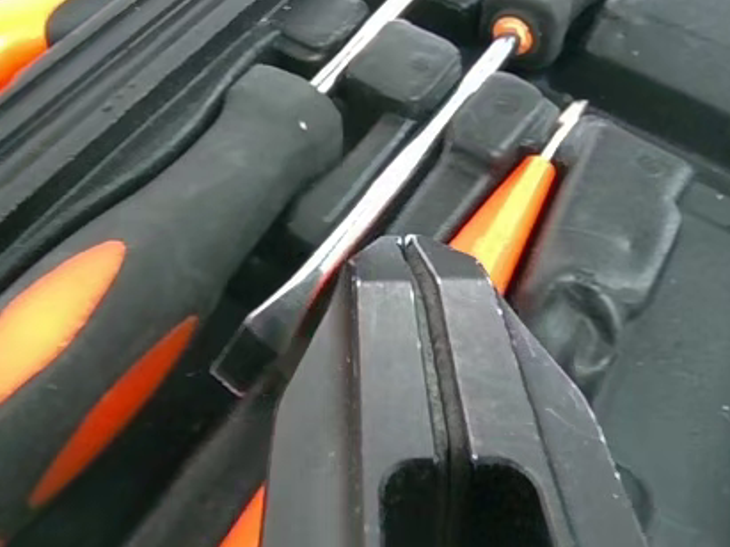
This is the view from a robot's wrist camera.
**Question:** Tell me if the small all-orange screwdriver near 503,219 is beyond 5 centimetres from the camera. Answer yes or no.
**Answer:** Yes

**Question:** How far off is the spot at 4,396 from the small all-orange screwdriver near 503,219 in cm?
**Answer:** 7.7

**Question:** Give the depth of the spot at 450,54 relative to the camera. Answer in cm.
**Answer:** 13.1

